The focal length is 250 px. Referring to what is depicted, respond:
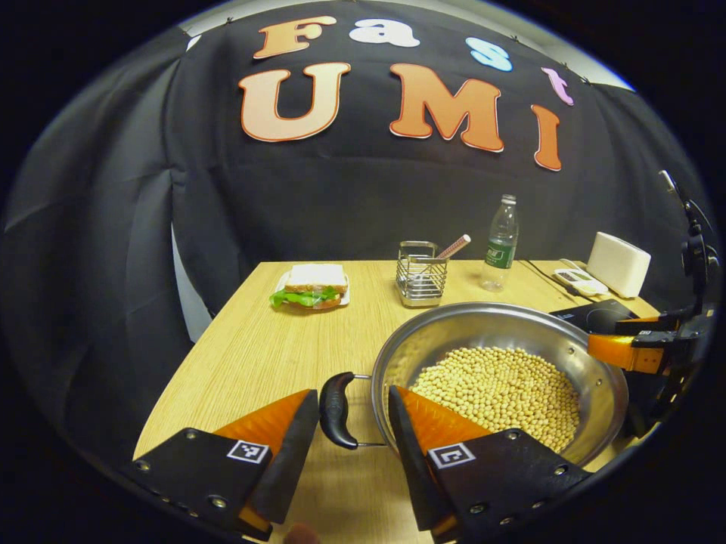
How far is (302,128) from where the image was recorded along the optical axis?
0.54 m

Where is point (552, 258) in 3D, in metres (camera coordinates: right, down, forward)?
(0.787, -0.070, 0.776)

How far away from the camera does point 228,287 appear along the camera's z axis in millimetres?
731

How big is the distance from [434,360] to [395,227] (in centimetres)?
51.9

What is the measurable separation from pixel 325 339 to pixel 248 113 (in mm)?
703

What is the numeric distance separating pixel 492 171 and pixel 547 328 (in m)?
0.60

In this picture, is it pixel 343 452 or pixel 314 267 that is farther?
pixel 314 267

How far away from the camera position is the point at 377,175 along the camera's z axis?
0.63 metres

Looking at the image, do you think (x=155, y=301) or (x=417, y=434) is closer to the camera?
(x=417, y=434)

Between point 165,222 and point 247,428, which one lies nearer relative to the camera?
point 247,428

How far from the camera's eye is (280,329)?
1.161 ft

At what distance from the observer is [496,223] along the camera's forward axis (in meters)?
0.45

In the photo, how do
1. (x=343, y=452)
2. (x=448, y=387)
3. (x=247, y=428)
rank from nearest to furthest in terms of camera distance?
(x=247, y=428), (x=343, y=452), (x=448, y=387)

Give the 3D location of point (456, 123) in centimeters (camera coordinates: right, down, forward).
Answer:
(27.8, -49.4, 54.3)

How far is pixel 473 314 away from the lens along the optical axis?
0.896ft

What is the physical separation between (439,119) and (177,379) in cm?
86.4

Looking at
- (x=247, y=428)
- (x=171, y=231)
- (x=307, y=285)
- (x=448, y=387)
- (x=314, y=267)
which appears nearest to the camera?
(x=247, y=428)

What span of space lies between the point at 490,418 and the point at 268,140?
31.60 inches

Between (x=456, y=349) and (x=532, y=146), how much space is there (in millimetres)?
806

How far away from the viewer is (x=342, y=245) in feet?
2.38

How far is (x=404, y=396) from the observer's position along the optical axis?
130 mm

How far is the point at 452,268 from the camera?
1.989 feet

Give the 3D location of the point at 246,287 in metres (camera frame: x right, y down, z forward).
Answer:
(-0.252, 0.037, 0.479)
